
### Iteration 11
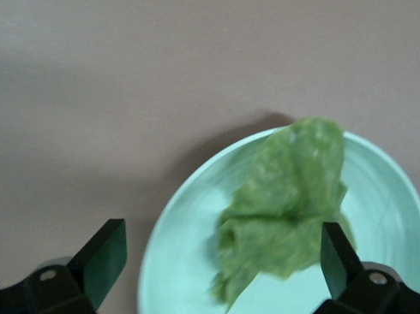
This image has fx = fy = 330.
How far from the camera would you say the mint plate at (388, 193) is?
About 21.9 centimeters.

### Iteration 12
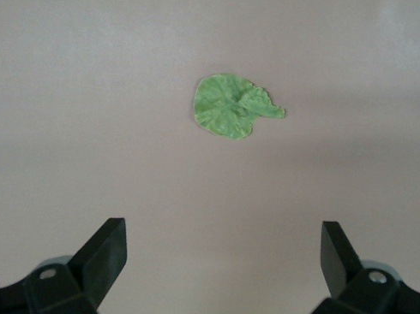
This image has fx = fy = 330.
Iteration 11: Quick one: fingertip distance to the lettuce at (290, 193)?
About 5.0 centimeters.
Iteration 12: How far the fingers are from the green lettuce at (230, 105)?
39.5 centimeters in a straight line.
